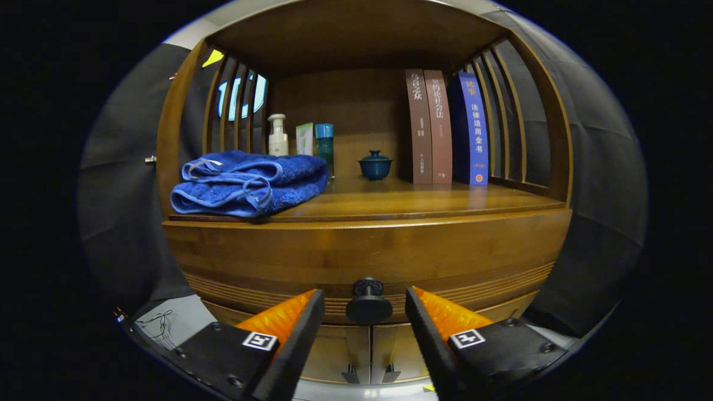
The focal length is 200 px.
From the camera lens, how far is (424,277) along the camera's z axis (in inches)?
6.29

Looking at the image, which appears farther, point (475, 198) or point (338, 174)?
point (338, 174)

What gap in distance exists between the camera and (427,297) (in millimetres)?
114

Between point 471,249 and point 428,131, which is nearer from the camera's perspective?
point 471,249

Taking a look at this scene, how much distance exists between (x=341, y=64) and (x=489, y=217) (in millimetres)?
539

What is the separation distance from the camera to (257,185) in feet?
0.555

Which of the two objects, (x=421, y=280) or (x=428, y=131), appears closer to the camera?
(x=421, y=280)

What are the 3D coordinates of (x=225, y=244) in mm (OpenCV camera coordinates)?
(-130, 47, 160)

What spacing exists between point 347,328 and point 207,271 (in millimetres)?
176

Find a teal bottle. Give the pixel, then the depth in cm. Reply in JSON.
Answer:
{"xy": [324, 146], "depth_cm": 39.3}

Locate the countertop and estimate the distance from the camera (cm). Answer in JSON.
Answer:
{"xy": [409, 205], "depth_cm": 19.1}

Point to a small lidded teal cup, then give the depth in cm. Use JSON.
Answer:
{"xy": [375, 165], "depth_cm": 38.1}

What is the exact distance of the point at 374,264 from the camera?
160mm

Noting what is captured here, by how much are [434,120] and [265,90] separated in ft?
1.521

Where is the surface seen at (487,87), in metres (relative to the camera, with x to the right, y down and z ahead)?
(0.280, -0.290, 0.289)

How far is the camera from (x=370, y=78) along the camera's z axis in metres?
0.444

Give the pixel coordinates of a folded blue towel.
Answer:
[249, 186]

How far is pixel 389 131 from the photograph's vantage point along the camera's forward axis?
477 millimetres

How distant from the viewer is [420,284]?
0.526 ft

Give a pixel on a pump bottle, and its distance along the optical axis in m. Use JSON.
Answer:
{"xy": [278, 136], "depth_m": 0.388}

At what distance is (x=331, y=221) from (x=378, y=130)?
0.393 m

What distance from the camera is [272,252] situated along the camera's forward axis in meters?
0.160
